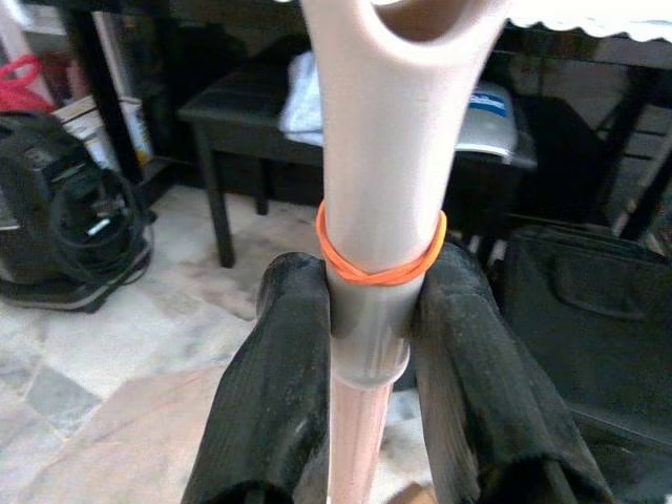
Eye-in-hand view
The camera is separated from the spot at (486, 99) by 77.0 cm.
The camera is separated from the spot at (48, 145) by 85.3 cm.
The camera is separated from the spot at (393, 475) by 75.4 cm.
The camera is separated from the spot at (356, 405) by 11.8 cm.
